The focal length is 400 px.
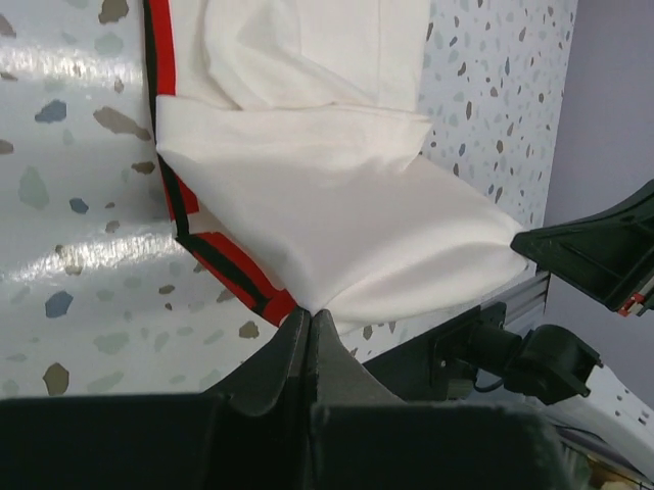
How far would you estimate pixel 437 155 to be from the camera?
17.29 inches

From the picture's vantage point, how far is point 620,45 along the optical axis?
611 millimetres

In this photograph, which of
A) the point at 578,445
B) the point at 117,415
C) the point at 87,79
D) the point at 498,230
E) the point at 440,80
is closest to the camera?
the point at 117,415

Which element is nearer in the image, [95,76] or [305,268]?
[305,268]

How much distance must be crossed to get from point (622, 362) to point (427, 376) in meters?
0.43

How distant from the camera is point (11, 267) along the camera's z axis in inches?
8.03

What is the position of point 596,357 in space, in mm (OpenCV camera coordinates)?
(310, 129, 465)

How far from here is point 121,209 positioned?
0.766 ft

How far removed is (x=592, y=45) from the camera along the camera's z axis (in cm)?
63.6

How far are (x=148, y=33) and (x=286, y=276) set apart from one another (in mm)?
173

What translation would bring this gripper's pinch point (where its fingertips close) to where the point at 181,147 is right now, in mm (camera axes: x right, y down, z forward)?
(-82, -84, 86)

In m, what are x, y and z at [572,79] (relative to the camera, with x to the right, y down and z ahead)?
(0.401, -0.284, 0.660)

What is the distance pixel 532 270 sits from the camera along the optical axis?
0.71 meters

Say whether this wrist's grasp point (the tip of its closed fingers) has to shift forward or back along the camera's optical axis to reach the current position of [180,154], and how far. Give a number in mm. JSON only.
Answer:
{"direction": "forward", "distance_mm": 85}

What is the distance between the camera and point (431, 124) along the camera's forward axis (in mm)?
390

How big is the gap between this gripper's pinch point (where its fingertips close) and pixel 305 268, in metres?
0.02

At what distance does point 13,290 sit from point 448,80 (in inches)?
16.37

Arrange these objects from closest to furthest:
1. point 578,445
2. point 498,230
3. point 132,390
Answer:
1. point 132,390
2. point 498,230
3. point 578,445

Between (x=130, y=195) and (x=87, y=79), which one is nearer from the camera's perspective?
(x=87, y=79)

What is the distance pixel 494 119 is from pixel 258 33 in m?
0.36

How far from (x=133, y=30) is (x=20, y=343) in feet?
0.60

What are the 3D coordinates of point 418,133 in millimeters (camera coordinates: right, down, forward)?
(81, -110, 379)

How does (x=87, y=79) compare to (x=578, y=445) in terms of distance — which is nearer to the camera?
(x=87, y=79)

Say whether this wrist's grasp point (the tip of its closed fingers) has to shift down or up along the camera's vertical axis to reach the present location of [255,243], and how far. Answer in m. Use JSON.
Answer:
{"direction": "up", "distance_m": 0.027}

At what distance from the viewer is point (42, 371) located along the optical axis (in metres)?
0.22

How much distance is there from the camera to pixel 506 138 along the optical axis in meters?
0.54

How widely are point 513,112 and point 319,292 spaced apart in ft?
1.67
